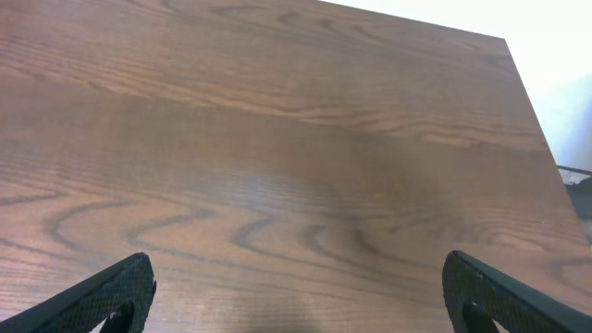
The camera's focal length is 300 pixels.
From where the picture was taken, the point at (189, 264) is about 38.2 centimetres away.
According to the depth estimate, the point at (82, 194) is 39.9 centimetres from the camera.
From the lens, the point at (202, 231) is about 40.2 centimetres away.
